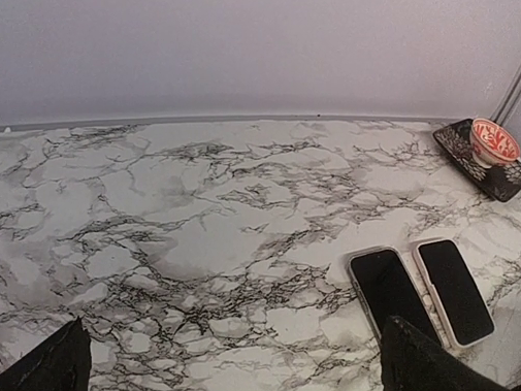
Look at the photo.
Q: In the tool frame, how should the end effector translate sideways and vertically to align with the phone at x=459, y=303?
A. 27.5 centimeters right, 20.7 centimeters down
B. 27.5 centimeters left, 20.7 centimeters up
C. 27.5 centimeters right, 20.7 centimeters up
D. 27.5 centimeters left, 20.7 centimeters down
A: A
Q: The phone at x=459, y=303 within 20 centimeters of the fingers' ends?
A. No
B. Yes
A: A
